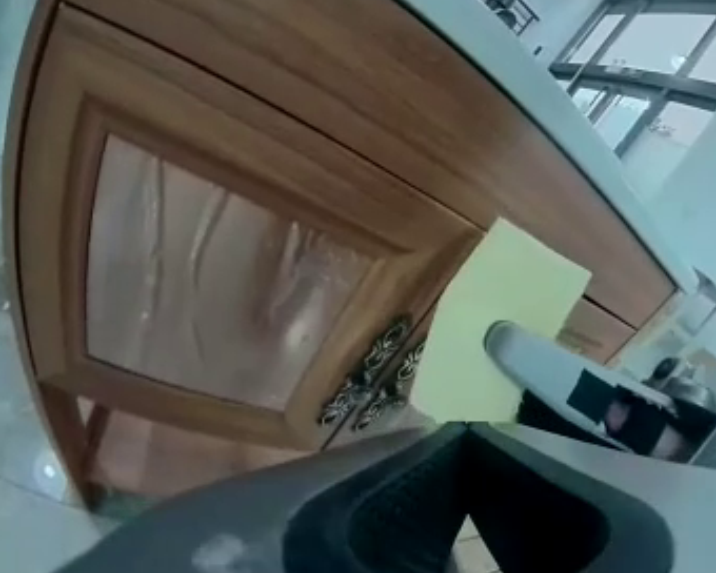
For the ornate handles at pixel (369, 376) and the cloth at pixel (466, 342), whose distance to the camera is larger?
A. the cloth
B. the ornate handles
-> B. the ornate handles
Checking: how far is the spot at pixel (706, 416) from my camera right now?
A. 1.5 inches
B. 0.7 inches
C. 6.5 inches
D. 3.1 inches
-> D. 3.1 inches
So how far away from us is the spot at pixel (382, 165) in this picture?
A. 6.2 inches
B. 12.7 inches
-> A. 6.2 inches
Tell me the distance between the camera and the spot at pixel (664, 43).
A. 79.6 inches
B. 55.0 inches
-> A. 79.6 inches
